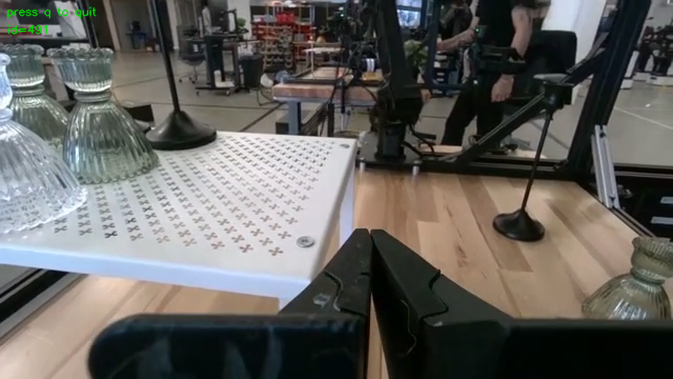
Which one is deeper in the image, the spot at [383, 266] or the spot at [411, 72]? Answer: The spot at [411, 72].
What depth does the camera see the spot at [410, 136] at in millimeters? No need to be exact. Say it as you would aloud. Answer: Seven hundred forty-nine millimetres.
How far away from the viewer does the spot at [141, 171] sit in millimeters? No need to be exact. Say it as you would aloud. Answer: Two hundred seventy-two millimetres.
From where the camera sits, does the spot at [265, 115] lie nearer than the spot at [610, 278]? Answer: No.
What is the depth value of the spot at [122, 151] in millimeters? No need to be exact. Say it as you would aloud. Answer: Two hundred sixty-four millimetres.
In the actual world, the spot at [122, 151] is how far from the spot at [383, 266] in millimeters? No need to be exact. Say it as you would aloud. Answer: Two hundred sixty-one millimetres.
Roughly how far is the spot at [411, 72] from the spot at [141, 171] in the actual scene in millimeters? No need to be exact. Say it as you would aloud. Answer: Five hundred thirty millimetres.
